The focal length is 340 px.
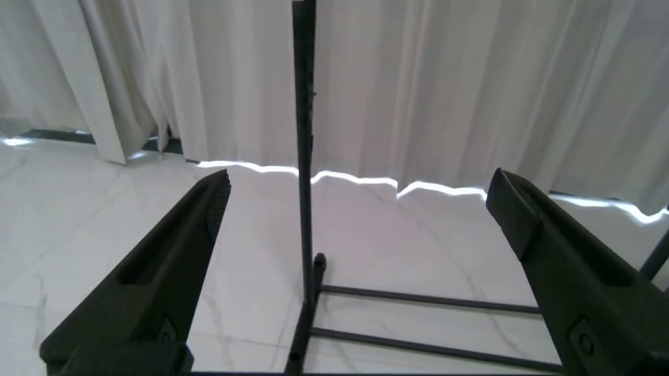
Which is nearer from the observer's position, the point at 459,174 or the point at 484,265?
the point at 484,265

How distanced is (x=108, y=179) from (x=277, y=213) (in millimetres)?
726

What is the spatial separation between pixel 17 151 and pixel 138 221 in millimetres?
847

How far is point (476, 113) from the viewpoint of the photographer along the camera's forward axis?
1275 mm

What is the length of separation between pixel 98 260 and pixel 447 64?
1314 mm

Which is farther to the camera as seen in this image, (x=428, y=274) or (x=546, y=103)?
(x=546, y=103)

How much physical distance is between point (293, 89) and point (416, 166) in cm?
58.9

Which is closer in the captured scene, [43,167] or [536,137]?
[536,137]

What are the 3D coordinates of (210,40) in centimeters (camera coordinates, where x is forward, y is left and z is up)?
(125.4, 45.8, 55.8)

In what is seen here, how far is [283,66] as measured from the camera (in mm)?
1268

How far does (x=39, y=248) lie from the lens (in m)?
1.050

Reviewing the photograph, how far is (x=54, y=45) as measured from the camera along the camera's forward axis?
1254 mm

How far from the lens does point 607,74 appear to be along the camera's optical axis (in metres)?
1.119

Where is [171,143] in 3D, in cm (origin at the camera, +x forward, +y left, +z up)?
(158.1, 75.7, 21.6)

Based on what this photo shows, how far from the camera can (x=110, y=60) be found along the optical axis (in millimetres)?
1308

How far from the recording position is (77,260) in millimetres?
1017

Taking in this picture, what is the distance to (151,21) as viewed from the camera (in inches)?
48.26

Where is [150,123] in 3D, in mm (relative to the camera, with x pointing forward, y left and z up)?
(1520, 828, 298)

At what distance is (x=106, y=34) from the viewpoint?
49.66 inches

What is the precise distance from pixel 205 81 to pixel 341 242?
2.715 feet

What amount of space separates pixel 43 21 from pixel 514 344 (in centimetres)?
185.8

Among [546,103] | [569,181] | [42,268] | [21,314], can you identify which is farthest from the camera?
[569,181]

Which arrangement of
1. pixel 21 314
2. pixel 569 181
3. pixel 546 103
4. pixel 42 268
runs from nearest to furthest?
pixel 21 314 < pixel 42 268 < pixel 546 103 < pixel 569 181
